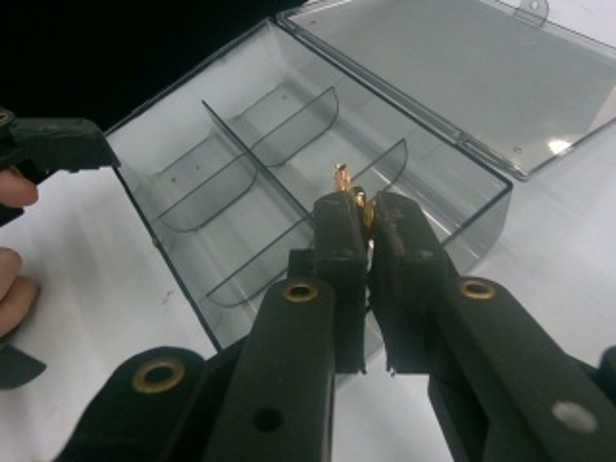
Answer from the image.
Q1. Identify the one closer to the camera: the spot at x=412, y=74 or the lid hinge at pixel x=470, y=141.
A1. the lid hinge at pixel x=470, y=141

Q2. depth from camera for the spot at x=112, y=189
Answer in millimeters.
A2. 285 mm

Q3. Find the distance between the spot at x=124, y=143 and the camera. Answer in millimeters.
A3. 298 mm

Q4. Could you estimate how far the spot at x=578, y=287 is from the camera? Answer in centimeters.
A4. 16.6 cm

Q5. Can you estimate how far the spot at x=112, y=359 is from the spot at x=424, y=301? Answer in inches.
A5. 7.6 in

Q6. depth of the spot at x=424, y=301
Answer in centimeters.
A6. 7.8 cm

